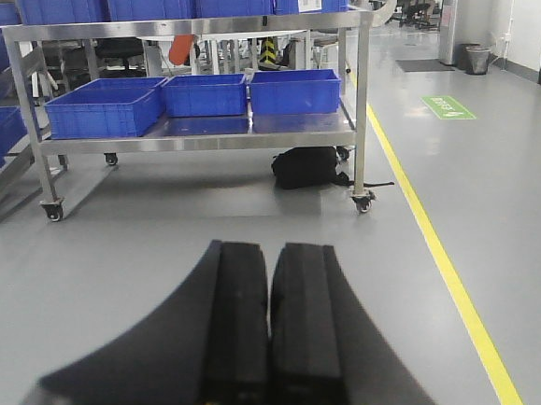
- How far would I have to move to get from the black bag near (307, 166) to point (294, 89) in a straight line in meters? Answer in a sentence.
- The distance of the black bag near (307, 166) from point (294, 89) is about 0.42 meters.
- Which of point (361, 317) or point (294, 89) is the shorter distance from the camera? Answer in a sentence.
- Out of point (361, 317) and point (294, 89), closest to the camera is point (361, 317).
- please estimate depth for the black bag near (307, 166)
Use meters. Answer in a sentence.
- The camera's distance to the black bag near (307, 166) comes out to 2.24 meters.
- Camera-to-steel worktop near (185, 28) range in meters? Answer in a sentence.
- The steel worktop near (185, 28) is at a depth of 1.93 meters.
